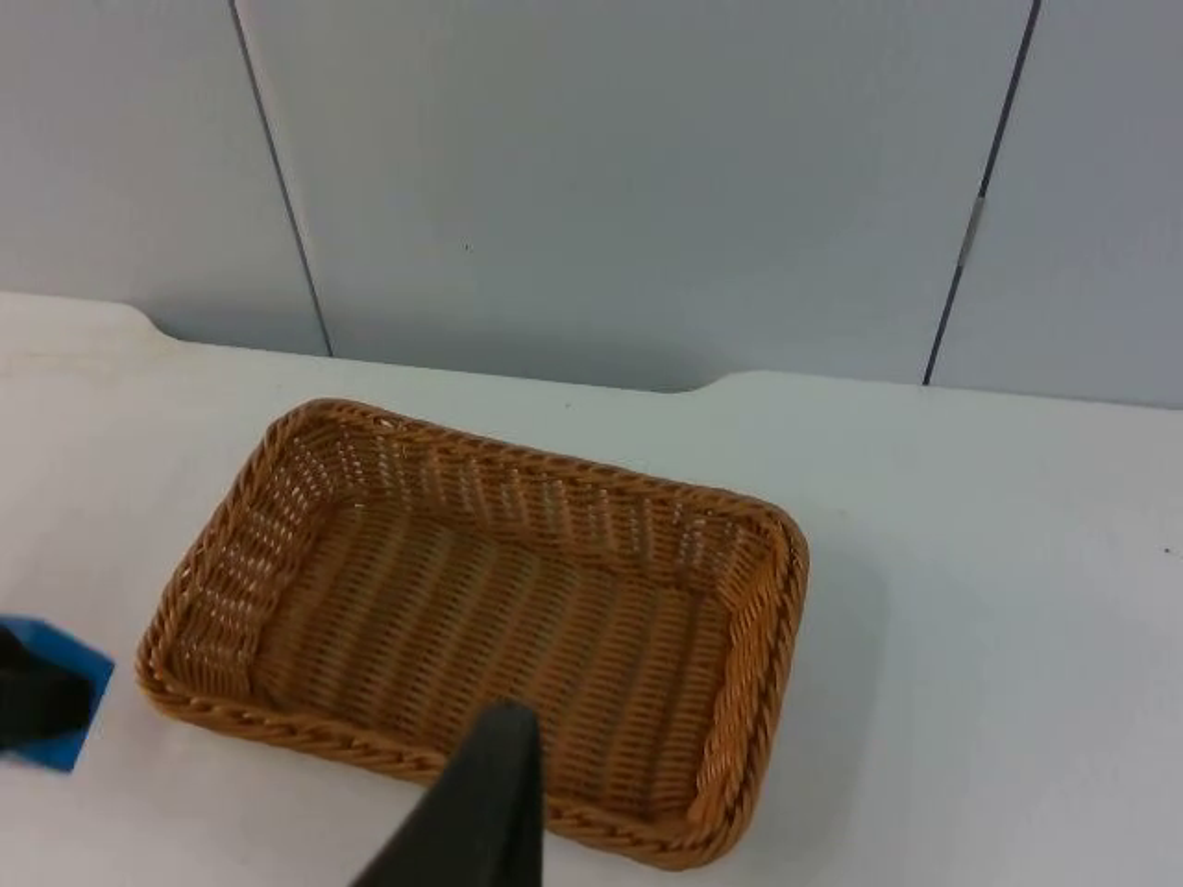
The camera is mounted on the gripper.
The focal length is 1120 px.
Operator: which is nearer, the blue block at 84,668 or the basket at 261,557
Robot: blue block
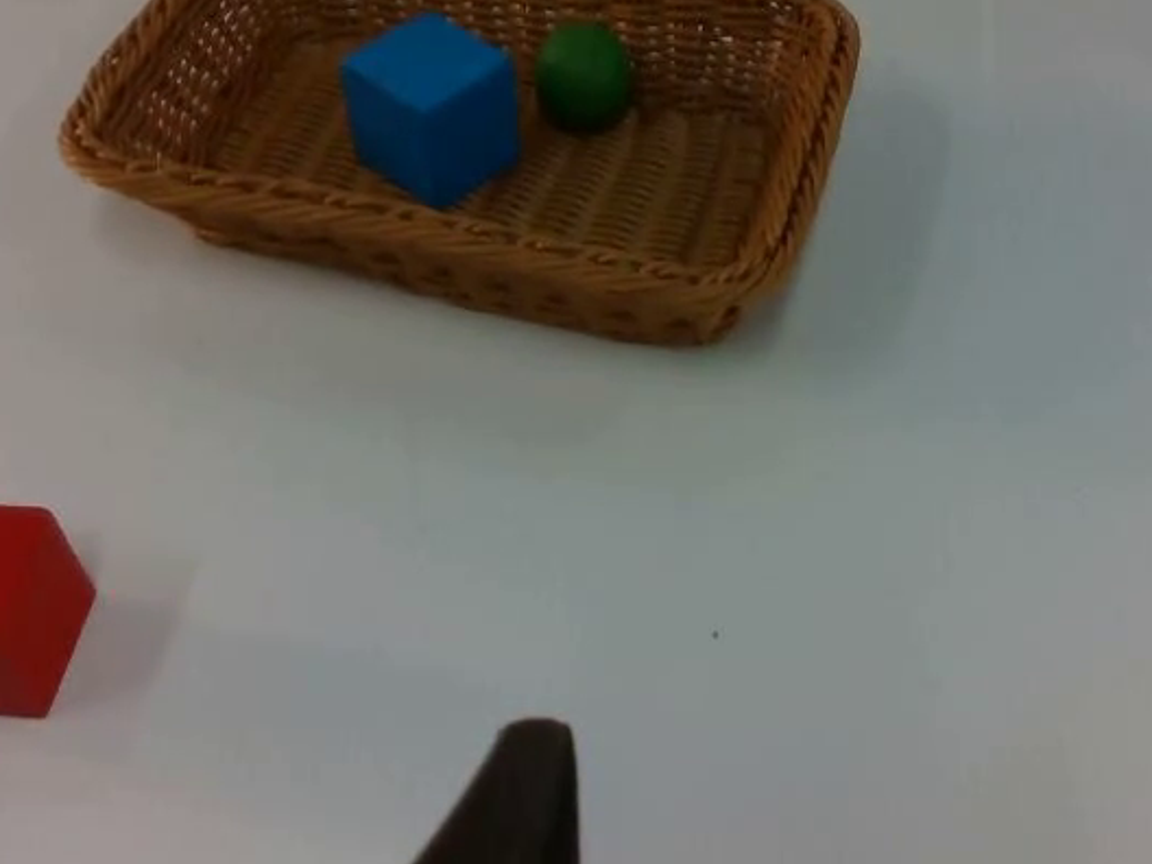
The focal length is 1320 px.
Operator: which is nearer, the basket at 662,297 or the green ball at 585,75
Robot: basket
